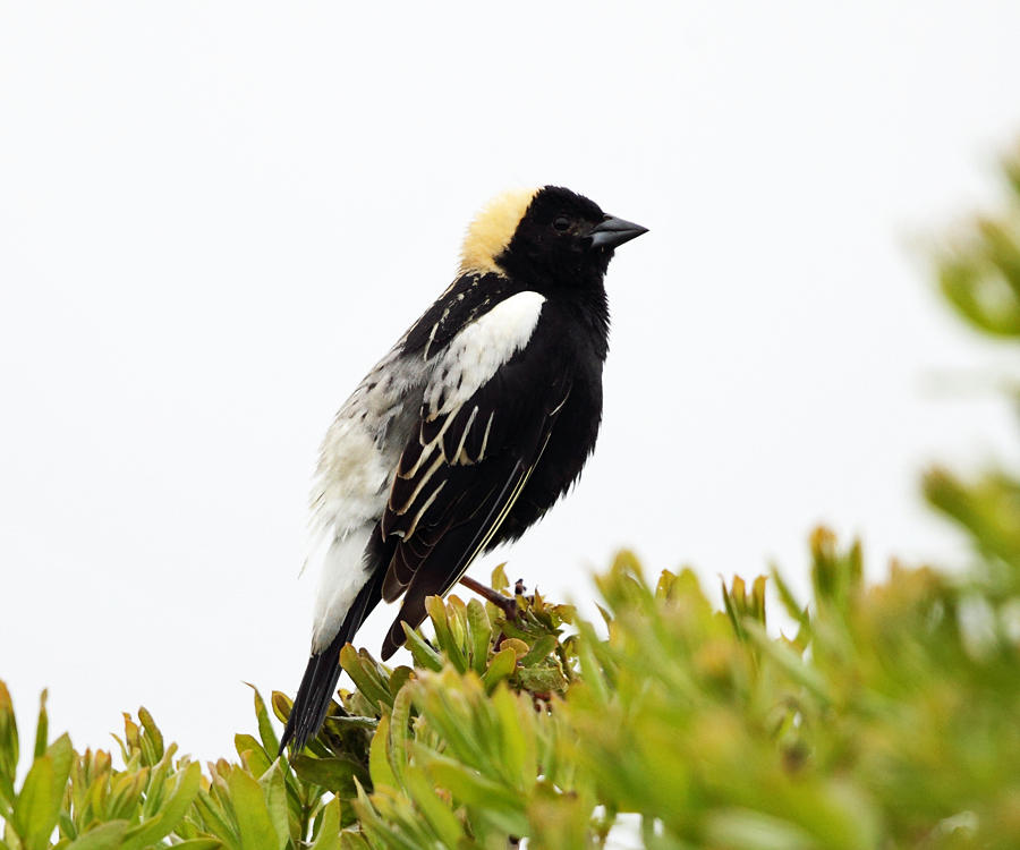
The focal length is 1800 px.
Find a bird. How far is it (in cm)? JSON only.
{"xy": [461, 426], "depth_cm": 45.5}
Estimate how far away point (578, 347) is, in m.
0.48
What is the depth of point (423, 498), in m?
0.45
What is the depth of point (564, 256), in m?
0.51
